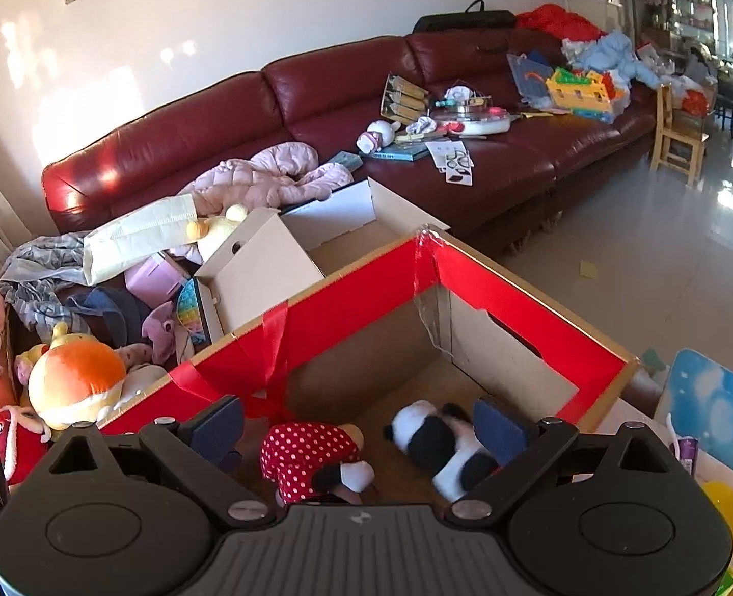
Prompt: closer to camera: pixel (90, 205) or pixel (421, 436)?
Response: Pixel (421, 436)

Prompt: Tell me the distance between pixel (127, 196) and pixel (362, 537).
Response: 136.4 cm

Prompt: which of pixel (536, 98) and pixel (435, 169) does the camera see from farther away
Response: Pixel (536, 98)

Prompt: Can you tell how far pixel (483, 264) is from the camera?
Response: 34.8 cm

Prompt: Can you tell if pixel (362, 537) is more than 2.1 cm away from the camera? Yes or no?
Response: Yes

